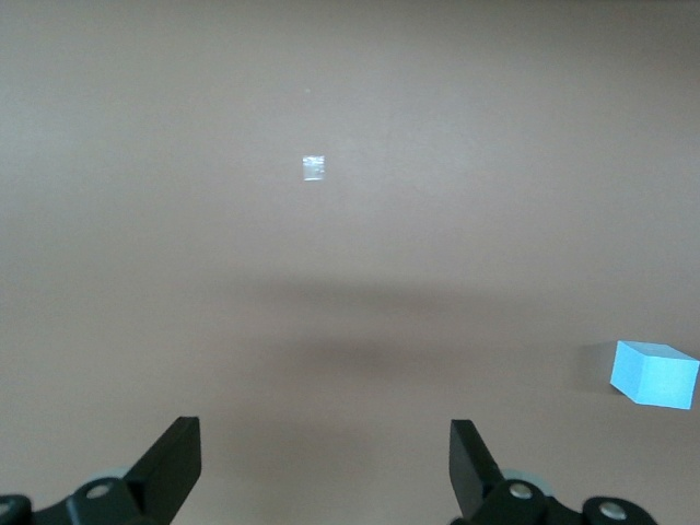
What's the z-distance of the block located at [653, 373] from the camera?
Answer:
About 48.7 centimeters from the camera.
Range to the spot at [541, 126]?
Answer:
The depth is 51.0 centimeters.
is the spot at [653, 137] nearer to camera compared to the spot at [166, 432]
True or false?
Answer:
false
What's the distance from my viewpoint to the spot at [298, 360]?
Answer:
That's 57.3 centimeters.
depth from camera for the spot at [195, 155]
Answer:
It's roughly 54.2 centimeters from the lens.
